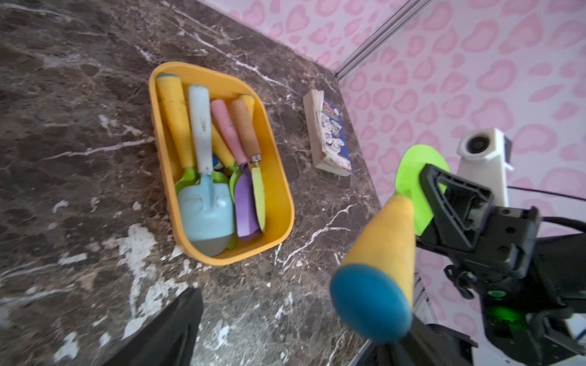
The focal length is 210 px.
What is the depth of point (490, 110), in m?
0.531
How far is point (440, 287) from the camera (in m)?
0.630
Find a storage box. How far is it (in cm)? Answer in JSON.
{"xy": [226, 87], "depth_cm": 31.8}
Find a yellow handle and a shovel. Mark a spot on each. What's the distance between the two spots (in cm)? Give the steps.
Yellow handle: pixel (220, 149), depth ≈ 29.0 cm
Shovel: pixel (247, 221), depth ≈ 27.7 cm
Difference across the image ≈ 10.2 cm
Depth difference = 29.0 − 27.7 = 1.3 cm
Distance = √(difference across the image² + depth difference²) = √(10.2² + 1.3²) = 10.3 cm
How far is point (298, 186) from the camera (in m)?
0.432
